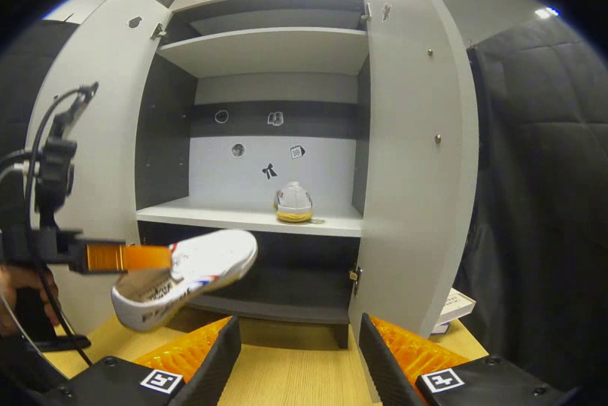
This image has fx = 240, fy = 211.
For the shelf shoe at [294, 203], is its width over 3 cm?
yes
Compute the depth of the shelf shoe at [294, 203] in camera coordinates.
The camera is 41.3 cm from the shelf shoe at [294, 203].
